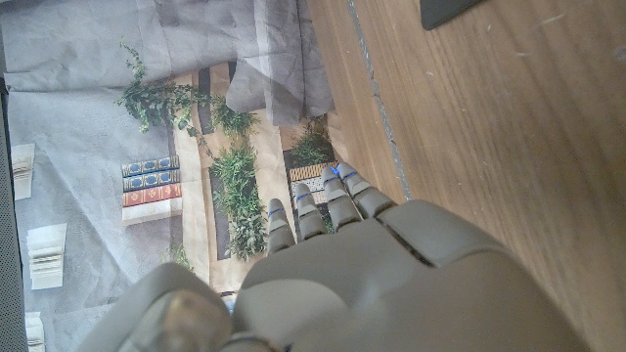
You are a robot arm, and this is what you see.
distance camera the spot at (338, 154) 56.7cm
The spot at (437, 154) vs the spot at (511, 21): is the first one nearer the camera? Reply YES or NO. NO
How far away from the viewer does the spot at (87, 321) sit? 54.1cm
Find the depth of the spot at (65, 258). 55.2cm
the camera and the spot at (512, 58) less than 6cm apart? Reply YES or NO. NO
In this photo, does the spot at (161, 139) lie less than 100cm from the point the shot was taken from? Reply YES or NO. YES
Report the point-to-point distance between the spot at (338, 154) and the spot at (65, 258). 73.7cm
